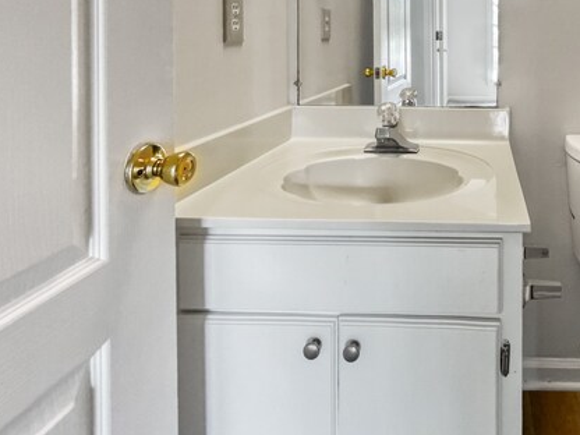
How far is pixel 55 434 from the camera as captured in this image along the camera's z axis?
2.10ft

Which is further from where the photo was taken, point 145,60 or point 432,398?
point 432,398

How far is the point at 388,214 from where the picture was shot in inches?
46.9

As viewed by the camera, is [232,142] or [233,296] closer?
[233,296]

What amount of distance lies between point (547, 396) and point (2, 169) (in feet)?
6.68

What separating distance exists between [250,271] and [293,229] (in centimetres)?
10

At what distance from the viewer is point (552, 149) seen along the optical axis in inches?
85.1

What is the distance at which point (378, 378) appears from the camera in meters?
1.19

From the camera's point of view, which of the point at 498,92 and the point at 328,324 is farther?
the point at 498,92

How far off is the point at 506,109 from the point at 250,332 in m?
1.17

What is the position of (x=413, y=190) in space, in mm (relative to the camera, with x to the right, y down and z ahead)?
(284, -63, 1740)

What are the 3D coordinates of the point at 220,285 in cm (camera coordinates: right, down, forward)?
(-11, 10, 120)

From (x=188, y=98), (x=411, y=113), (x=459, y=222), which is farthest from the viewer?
(x=411, y=113)

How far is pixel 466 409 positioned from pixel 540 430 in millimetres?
1016

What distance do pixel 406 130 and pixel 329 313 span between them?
1.00 meters

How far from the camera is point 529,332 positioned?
2283 millimetres

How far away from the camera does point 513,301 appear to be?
114cm

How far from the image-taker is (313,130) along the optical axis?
2117 mm

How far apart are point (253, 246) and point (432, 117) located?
3.39ft

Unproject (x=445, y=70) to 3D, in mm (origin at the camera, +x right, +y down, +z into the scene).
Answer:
(431, -408, 2077)

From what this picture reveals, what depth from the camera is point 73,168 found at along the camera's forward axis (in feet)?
2.14

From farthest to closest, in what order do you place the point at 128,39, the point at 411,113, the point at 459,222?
the point at 411,113 → the point at 459,222 → the point at 128,39

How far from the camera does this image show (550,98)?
84.2 inches
